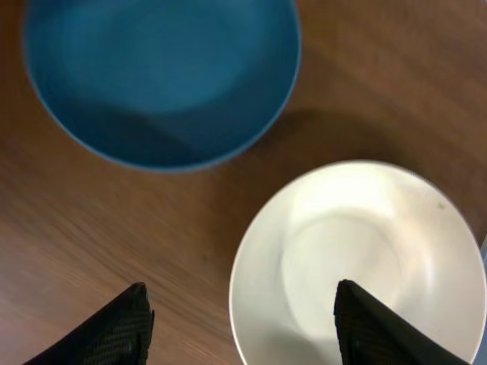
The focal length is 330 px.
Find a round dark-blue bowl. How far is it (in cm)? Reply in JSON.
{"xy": [162, 75], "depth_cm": 29.1}
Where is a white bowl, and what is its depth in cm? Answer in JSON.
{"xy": [359, 223], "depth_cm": 30.0}
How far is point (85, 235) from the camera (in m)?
0.27
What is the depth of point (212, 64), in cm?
29.4
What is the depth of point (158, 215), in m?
0.28
